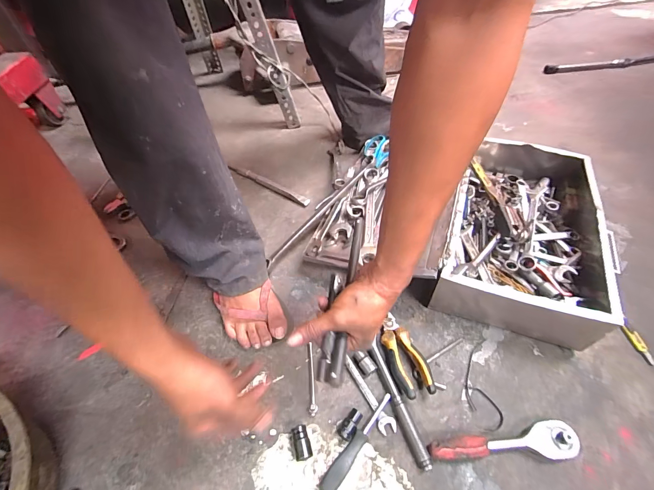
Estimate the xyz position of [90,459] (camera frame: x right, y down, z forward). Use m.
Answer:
(-0.329, 0.298, 0.442)

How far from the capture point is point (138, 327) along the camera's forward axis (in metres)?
0.27

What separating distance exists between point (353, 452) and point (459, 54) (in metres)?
0.47

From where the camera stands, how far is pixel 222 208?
0.45 m

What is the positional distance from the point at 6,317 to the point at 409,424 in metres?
0.71

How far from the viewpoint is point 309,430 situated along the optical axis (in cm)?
46.0

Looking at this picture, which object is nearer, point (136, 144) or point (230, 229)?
point (136, 144)

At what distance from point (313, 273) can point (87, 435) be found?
0.42 m

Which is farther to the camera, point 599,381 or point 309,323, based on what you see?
point 599,381

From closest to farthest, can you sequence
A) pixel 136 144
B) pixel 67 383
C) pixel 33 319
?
pixel 136 144 → pixel 67 383 → pixel 33 319

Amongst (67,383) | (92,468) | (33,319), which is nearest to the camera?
(92,468)

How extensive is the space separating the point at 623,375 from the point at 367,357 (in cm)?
41.3

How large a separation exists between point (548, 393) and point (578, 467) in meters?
0.09

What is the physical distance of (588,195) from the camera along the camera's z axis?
61.3 cm

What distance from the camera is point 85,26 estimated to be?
242 mm

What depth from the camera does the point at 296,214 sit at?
28.23 inches

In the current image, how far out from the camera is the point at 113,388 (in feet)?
1.63

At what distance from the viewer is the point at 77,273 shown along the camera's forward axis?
23.6 cm

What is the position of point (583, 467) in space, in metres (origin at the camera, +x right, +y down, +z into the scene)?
(0.353, 0.308, 0.440)

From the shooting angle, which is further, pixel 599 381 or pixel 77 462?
pixel 599 381

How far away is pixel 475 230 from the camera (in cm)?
61.3

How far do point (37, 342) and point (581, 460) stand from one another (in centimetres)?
84.4

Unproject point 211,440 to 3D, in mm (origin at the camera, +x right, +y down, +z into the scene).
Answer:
(-164, 277, 452)
